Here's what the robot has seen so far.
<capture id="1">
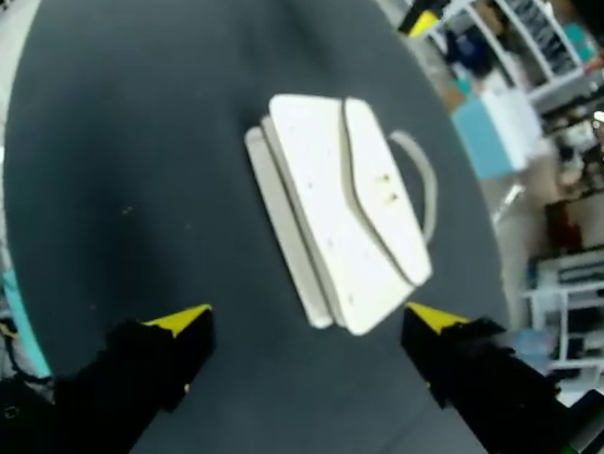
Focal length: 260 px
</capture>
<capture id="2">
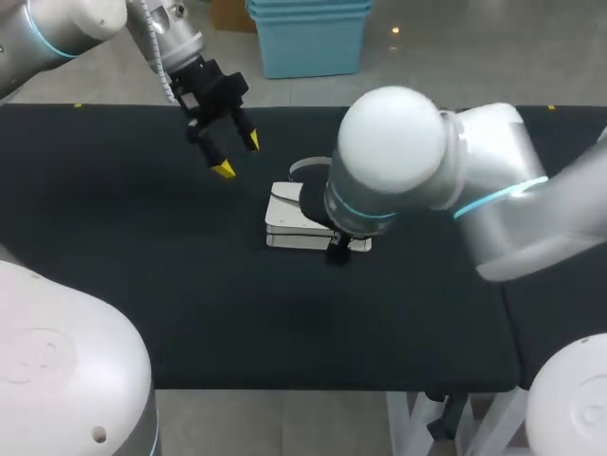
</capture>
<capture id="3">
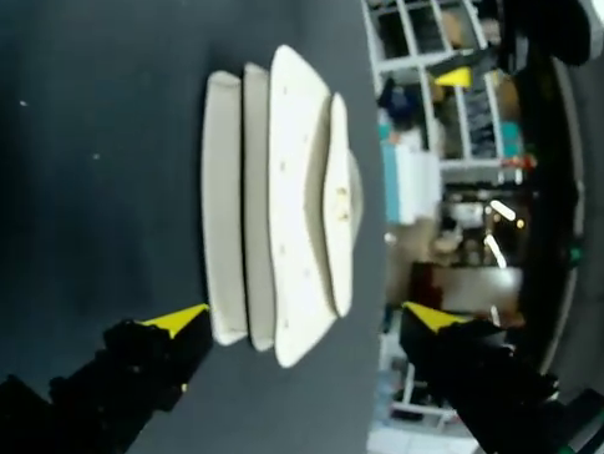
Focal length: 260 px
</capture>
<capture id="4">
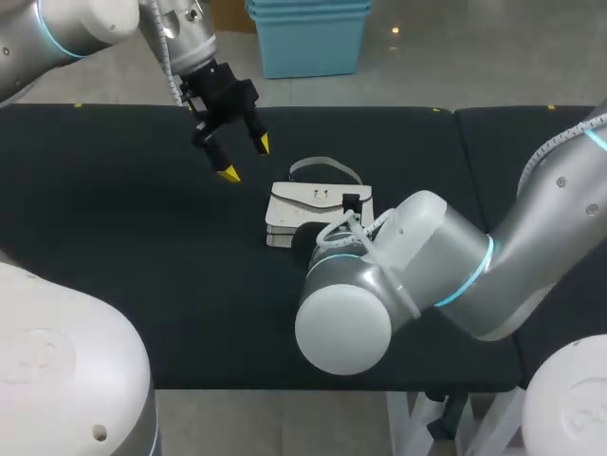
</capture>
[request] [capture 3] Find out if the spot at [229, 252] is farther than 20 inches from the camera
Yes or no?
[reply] no
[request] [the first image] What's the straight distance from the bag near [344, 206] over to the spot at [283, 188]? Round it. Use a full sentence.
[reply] The straight-line distance between the bag near [344, 206] and the spot at [283, 188] is 2 inches.
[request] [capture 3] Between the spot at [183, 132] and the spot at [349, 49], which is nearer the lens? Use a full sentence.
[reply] Comparing how far the spot at [349, 49] and the spot at [183, 132] are from the camera, the nearer is the spot at [183, 132].
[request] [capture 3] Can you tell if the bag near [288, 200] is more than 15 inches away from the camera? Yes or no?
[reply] no
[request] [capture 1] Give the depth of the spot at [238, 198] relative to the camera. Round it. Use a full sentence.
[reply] The spot at [238, 198] has a depth from the camera of 9 inches.
